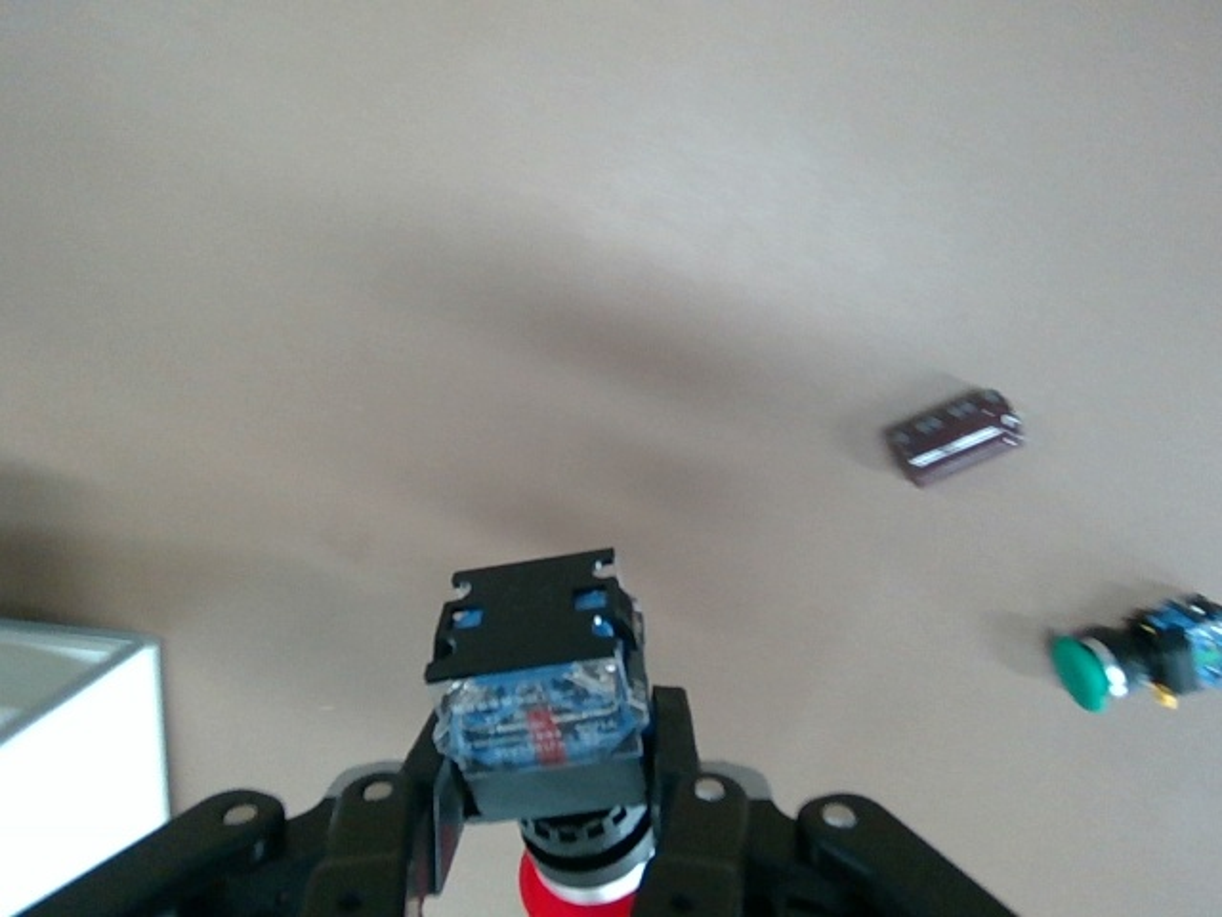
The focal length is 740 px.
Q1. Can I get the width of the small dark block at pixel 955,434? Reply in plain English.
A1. Somewhere near 3.3 centimetres.

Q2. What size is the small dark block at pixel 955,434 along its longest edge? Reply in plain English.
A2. I make the small dark block at pixel 955,434 about 5.7 centimetres.

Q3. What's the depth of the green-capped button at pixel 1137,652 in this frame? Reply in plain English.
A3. Approximately 36.3 centimetres.

